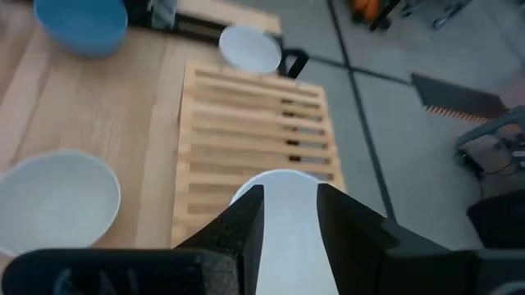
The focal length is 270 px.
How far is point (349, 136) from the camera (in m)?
1.94
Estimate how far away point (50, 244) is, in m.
0.39
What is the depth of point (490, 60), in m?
3.47
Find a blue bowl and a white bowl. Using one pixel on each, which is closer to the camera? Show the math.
Blue bowl: pixel (84, 24), depth ≈ 55.0 cm
White bowl: pixel (248, 48), depth ≈ 67.5 cm
Depths: 55.0 < 67.5
Answer: blue bowl
